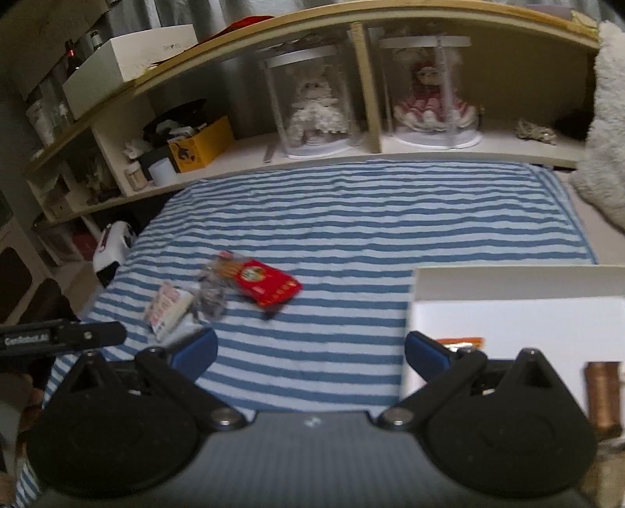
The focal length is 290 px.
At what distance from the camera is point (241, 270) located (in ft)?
1.118

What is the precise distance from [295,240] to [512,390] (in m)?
0.356

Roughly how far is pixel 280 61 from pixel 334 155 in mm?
212

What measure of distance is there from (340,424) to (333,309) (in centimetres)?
26.2

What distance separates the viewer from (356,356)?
0.276 meters

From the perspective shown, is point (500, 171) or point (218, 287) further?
point (500, 171)

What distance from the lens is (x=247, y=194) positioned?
0.509 m

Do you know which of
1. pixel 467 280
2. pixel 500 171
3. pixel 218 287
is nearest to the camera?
pixel 467 280

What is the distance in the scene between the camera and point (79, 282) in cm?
97.3

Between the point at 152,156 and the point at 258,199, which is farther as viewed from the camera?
the point at 152,156

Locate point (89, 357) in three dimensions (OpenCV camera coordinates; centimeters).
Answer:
(-7.2, 3.0, 7.0)

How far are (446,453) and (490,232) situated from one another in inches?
14.21

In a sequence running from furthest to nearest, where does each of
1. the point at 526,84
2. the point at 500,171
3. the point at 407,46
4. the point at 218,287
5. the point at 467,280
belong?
the point at 526,84 → the point at 500,171 → the point at 407,46 → the point at 218,287 → the point at 467,280

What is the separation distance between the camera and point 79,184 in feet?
2.797

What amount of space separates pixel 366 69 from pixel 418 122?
153mm

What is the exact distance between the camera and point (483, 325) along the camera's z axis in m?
0.258

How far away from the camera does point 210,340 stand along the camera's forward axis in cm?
11.6

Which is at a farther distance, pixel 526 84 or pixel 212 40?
pixel 526 84

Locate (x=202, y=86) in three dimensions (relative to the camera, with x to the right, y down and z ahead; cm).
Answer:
(-34.3, -55.8, 73.7)

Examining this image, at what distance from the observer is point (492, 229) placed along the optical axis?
1.077ft

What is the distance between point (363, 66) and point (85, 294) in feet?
3.904

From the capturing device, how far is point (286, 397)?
0.855ft

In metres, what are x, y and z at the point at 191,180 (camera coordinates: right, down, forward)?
(-0.290, -0.204, 0.637)
